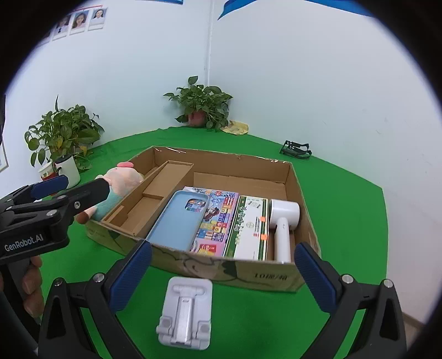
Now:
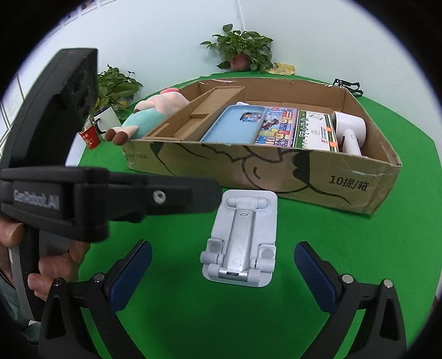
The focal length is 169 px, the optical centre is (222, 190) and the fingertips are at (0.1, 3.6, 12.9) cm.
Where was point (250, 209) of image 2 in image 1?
[190, 297]
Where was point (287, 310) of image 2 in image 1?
out of view
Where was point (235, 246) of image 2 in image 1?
[180, 324]
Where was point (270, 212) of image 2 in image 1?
[206, 298]
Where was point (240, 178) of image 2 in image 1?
[182, 269]
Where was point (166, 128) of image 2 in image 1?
[120, 211]
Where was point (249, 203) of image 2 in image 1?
[189, 291]
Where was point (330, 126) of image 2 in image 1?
[265, 215]
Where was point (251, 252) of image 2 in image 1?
[193, 327]
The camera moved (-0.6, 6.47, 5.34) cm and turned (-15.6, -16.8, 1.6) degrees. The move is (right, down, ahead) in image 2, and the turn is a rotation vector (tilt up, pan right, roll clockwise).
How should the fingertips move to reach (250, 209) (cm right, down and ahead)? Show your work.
In image 1: (190, 297)
Lens distortion: too large to triangulate
Depth by eye ≈ 17.0 cm
Right of the camera = (x - centre x) · depth / focal length = (250 - 222) · 17.0 / 169 = 2.8 cm
Down from the camera = (y - centre y) · depth / focal length = (209 - 190) · 17.0 / 169 = 1.9 cm
Offset = (right, down, depth) - fingertips = (2.8, 1.9, 17.0) - (0.1, 3.6, 12.9) = (2.7, -1.7, 4.1) cm
Between the fingers? no
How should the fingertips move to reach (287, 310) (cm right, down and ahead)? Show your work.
In image 1: out of view, so can't triangulate
Depth by eye ≈ 11.3 cm
Right of the camera ≈ 5.8 cm
Down from the camera ≈ 10.6 cm
Offset = (right, down, depth) - fingertips = (5.8, 10.6, 11.3) - (0.1, 3.6, 12.9) = (5.7, 7.0, -1.6) cm
Between the fingers? no
